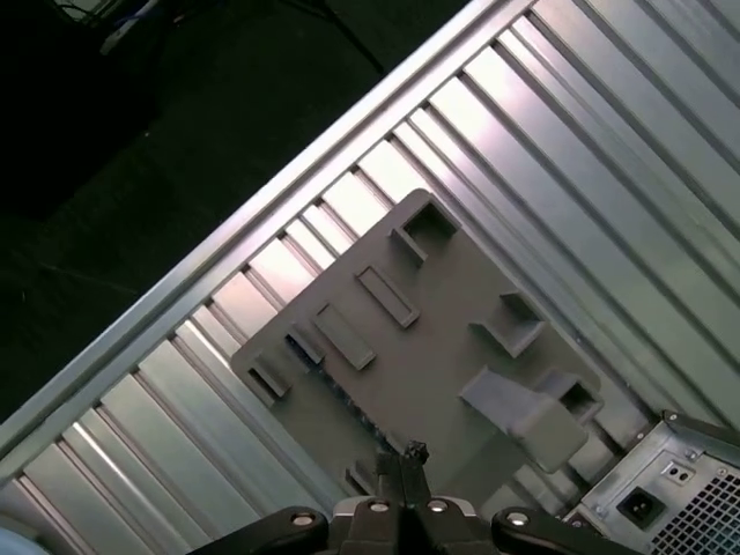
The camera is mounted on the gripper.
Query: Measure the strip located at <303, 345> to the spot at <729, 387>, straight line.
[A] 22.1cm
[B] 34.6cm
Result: B
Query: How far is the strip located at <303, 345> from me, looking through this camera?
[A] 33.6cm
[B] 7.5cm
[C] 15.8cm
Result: A
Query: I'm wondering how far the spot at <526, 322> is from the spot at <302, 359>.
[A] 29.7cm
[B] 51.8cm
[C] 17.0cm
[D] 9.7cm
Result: C
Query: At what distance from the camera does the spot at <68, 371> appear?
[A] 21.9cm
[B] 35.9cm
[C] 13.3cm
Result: B
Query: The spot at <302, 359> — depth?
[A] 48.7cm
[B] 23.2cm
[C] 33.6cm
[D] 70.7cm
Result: C
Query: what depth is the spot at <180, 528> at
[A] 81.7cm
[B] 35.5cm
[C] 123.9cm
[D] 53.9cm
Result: B
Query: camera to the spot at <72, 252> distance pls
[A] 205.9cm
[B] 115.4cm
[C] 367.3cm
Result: B
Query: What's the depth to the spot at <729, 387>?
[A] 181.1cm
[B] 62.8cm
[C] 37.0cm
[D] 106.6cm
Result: C
